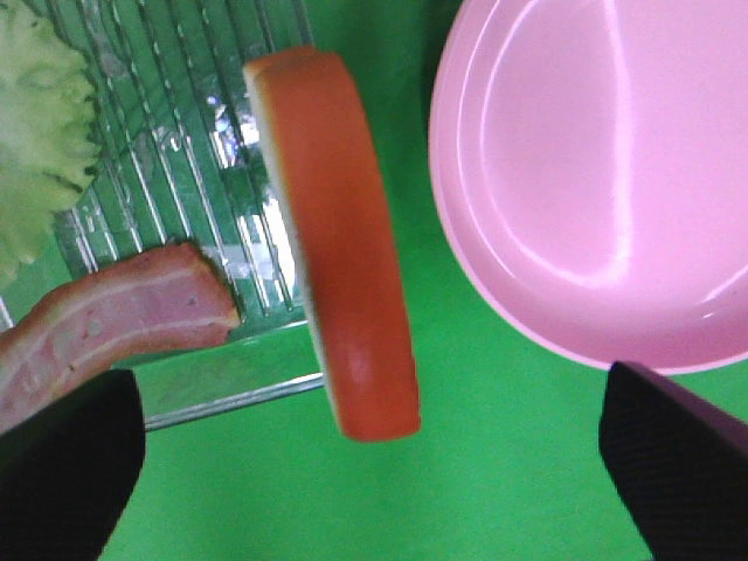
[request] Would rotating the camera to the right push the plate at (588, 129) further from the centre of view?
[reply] No
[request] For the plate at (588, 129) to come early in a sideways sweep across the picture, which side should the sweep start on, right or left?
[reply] Right
